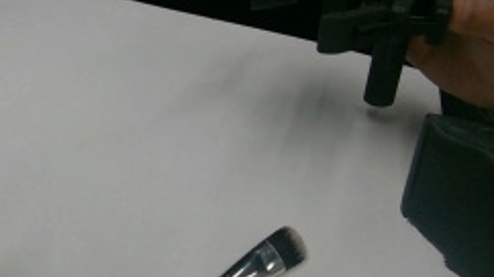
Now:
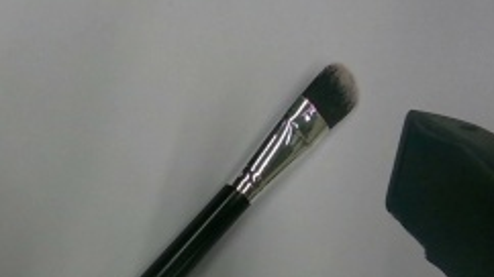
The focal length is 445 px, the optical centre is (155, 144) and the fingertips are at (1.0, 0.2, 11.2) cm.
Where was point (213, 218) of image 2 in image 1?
out of view
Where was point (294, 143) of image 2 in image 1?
[261, 269]
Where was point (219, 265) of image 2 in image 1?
out of view
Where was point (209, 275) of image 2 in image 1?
out of view
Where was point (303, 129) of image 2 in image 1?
[267, 261]
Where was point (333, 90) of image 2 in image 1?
[288, 242]
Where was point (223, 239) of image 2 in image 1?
out of view
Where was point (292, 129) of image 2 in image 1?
[259, 258]
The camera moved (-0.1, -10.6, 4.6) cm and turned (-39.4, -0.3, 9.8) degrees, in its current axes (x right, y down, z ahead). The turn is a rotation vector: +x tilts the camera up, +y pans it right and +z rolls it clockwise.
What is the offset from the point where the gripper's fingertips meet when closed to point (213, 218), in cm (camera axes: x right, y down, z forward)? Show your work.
Match in image 1: out of view, so can't triangulate
Depth ≈ 16.5 cm
Right of the camera = (x - centre x) × depth / focal length = (213 - 155) × 16.5 / 445 = 2.2 cm
Down from the camera = (y - centre y) × depth / focal length = (218 - 144) × 16.5 / 445 = 2.7 cm
Offset = (right, down, depth) - fingertips = (2.2, 2.7, 16.5) - (1.0, 0.2, 11.2) = (1.2, 2.5, 5.3) cm
Between the fingers? no
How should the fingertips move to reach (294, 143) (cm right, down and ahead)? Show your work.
Match in image 1: (261, 269)
Lens distortion: small
Corrected for the turn = (261, 269) rotated by (39.4, 0.3, -9.8) degrees = (263, -73)
Parallax in y = -73 - 143 = -216 px
Pixels from centre = -73 - 144 = -217 px
Depth = (focal length × move down - pixels from centre × move ahead) / parallax = (445 × (-10.6) - (-217) × 4.6) / (-216) = (-4717 - (-998.2)) / (-216) = -3718.8 / (-216) = 17.2 cm
Right of the camera = (x - centre x) × depth / focal length = (294 - 155) × 17.2 / 445 = 5.4 cm
Down from the camera = (y - centre y) × depth / focal length = (143 - 144) × 17.2 / 445 = 0.0 cm
Offset = (right, down, depth) - fingertips = (5.4, 0.0, 17.2) - (1.0, 0.2, 11.2) = (4.4, -0.2, 6.0) cm
Between the fingers? no
